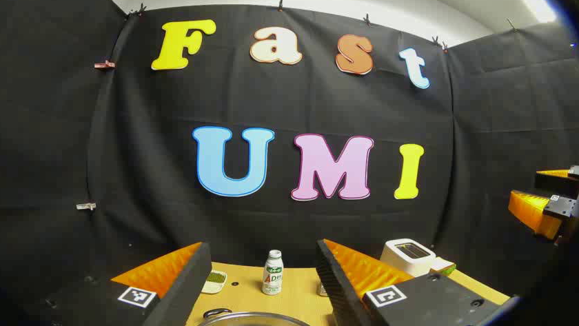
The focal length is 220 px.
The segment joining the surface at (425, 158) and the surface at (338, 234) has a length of 61.8 centimeters.
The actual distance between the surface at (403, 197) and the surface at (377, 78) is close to 66.8 centimeters.
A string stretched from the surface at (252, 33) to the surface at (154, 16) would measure 57.7 centimeters.
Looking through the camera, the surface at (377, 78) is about 94.4 centimeters away.
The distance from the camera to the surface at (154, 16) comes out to 75.4 centimeters.
